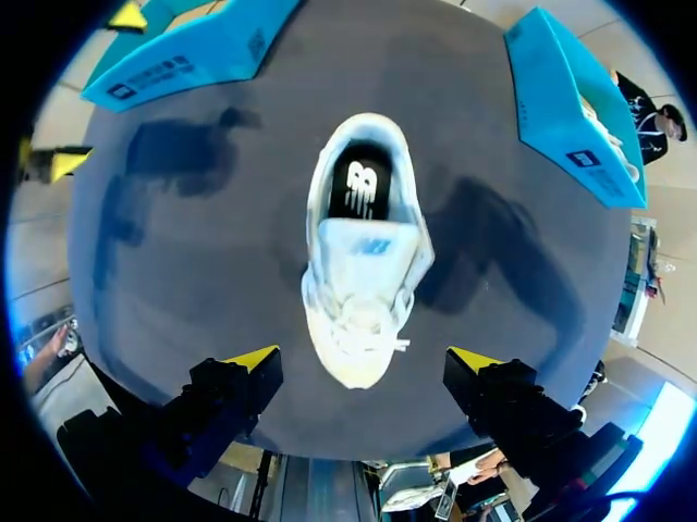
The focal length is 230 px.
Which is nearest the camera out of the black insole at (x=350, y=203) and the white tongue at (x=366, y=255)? The white tongue
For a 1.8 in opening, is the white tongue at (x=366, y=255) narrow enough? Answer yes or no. No
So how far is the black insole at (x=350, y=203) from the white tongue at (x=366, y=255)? 7.9 cm
